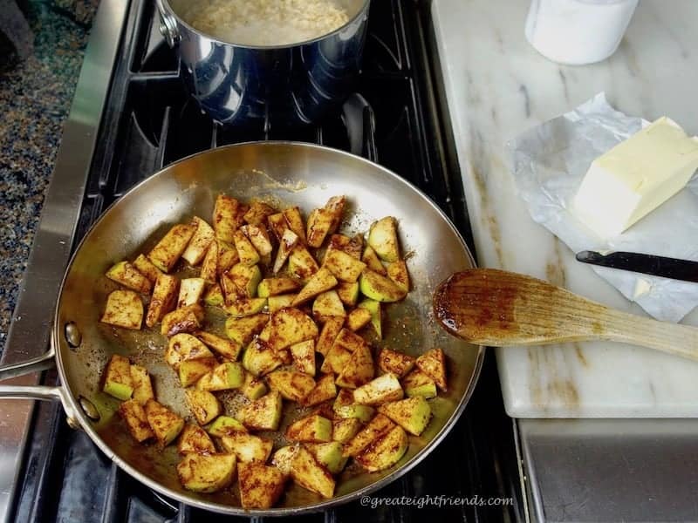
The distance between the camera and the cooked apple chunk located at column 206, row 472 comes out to 70.4cm.
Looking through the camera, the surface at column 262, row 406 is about 75.1cm away.
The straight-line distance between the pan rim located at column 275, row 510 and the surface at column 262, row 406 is 11.1cm.
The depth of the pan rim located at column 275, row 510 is 65.7cm.
